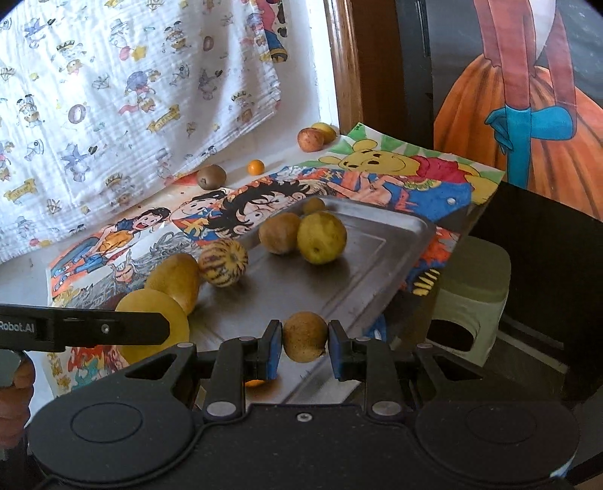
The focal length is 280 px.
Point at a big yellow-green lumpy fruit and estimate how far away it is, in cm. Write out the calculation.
Location: (322, 237)
Endpoints: (322, 211), (322, 264)
Size in pixels = 264 − 211 = 53 px
Physical size ≈ 5.1 cm
Distance from the camera = focal length × physical size / size in pixels = 280 × 5.1 / 53 = 26.9 cm
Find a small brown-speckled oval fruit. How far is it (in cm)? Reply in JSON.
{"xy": [305, 341], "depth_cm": 13.0}
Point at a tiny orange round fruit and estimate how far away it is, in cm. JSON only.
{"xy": [256, 166], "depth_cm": 54.2}
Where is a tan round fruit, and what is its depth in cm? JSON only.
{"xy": [279, 233], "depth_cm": 29.8}
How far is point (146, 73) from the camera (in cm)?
35.6
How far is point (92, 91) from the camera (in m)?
0.31
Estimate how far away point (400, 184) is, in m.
0.37
